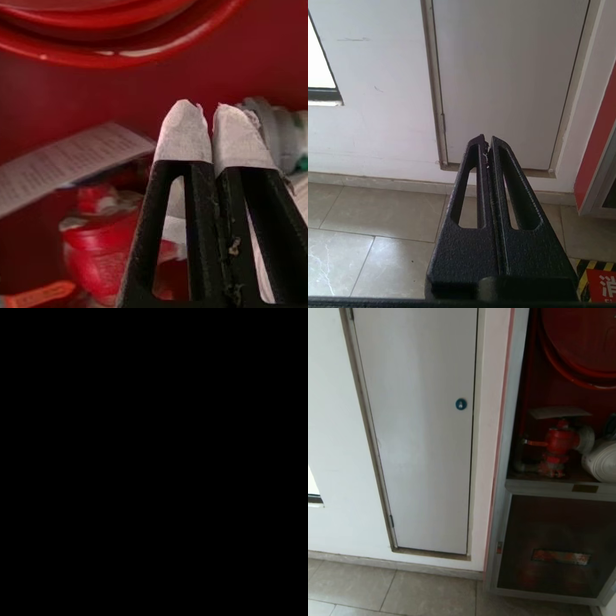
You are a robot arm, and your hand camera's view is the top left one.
the inspection card near (51, 167) distance from lens: 0.586 m
the spot at pixel (132, 208) distance from lens: 0.604 m
the spot at pixel (86, 207) distance from lens: 0.611 m
the spot at pixel (99, 6) distance from lens: 0.506 m
the spot at pixel (113, 0) distance from lens: 0.508 m
the spot at pixel (79, 208) distance from lens: 0.609 m
